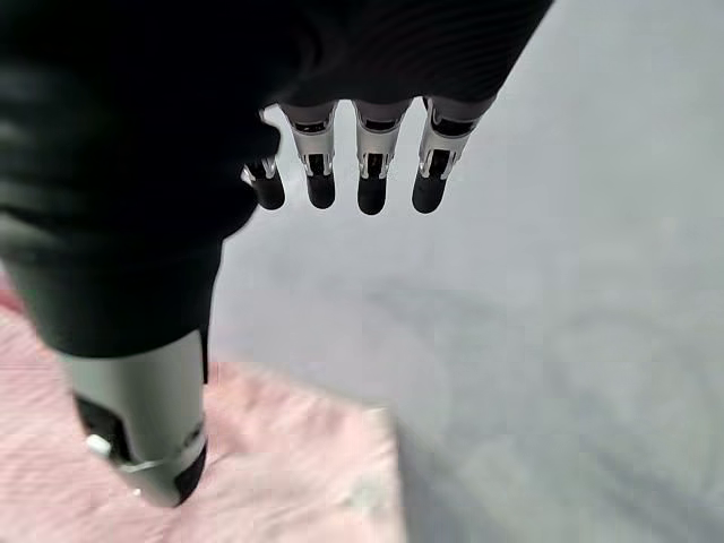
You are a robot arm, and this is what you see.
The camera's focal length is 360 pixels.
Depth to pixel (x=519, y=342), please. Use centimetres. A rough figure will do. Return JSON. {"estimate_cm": 28}
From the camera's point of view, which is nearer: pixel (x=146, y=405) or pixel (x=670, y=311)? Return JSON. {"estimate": "pixel (x=146, y=405)"}
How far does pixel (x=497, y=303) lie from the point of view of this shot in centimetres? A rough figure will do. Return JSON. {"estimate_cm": 28}
